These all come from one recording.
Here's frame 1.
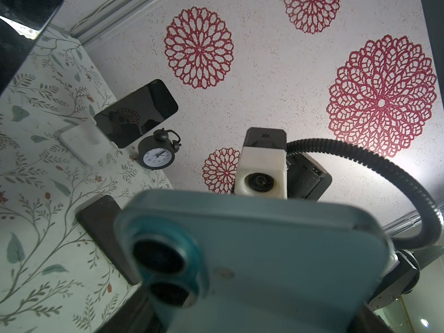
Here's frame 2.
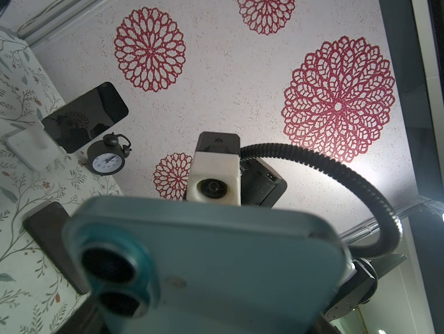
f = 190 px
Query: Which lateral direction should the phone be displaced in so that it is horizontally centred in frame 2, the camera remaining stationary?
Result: Right.
